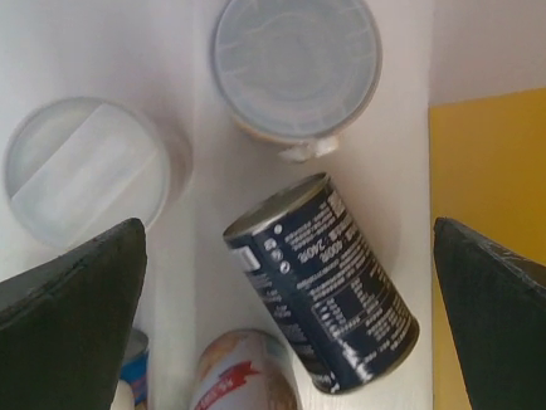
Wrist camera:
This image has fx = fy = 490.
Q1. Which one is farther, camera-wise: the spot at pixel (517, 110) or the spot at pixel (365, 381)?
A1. Between the spot at pixel (517, 110) and the spot at pixel (365, 381), the object deeper in the scene is the spot at pixel (365, 381).

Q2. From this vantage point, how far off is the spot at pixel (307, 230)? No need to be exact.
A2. From where the picture was taken, the spot at pixel (307, 230) is about 0.26 m away.

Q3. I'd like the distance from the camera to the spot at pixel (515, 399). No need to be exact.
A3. The photo places the spot at pixel (515, 399) at a depth of 0.10 m.

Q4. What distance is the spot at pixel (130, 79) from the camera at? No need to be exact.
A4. From where the picture was taken, the spot at pixel (130, 79) is about 0.31 m away.

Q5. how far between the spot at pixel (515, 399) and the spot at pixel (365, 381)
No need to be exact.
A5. The segment joining the spot at pixel (515, 399) and the spot at pixel (365, 381) has a length of 0.18 m.

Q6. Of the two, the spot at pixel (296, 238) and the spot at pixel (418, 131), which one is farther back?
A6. Between the spot at pixel (296, 238) and the spot at pixel (418, 131), the one lying at greater depth is the spot at pixel (418, 131).

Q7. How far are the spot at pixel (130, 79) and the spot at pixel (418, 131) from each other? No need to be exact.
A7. distance from the spot at pixel (130, 79) to the spot at pixel (418, 131) is roughly 0.19 m

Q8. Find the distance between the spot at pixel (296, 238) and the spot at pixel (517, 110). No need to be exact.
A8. In the real scene, the spot at pixel (296, 238) and the spot at pixel (517, 110) are separated by 0.13 m, point to point.

